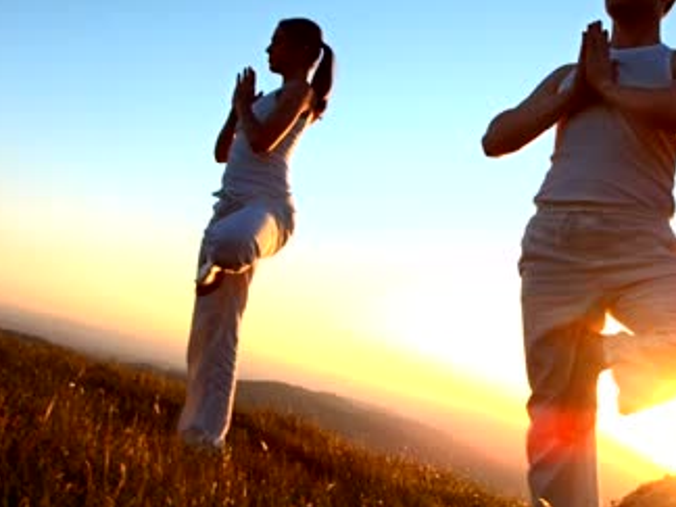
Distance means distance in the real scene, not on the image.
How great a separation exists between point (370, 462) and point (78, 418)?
173 inches

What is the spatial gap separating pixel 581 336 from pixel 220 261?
2.94 metres

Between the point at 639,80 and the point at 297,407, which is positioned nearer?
the point at 639,80

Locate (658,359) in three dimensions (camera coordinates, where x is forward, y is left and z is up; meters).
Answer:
(3.19, -1.24, -0.41)

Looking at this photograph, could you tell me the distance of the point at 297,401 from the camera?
38.7 ft

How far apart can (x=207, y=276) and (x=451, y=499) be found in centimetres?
271

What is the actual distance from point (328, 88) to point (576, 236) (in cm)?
374

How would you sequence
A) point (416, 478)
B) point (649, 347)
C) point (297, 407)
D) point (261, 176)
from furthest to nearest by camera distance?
point (297, 407), point (416, 478), point (261, 176), point (649, 347)

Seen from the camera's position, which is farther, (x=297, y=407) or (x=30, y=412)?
(x=297, y=407)

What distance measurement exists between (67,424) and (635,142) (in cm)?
293

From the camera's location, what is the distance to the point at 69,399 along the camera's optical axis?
5.30 meters

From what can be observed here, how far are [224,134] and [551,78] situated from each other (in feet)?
12.3

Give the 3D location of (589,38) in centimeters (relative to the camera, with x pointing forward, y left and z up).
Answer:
(383, -120, 102)

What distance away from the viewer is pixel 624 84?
151 inches

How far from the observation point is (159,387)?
1090 cm

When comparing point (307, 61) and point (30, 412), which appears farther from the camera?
point (307, 61)

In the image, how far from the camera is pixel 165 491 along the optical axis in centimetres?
314

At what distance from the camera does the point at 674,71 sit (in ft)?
12.9

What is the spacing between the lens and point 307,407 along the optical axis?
11549 mm

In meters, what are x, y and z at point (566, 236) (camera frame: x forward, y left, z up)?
(3.83, -1.07, 0.08)

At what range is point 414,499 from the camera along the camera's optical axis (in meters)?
6.39

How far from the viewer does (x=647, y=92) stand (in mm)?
3686

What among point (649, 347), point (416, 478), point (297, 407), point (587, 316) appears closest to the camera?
point (649, 347)
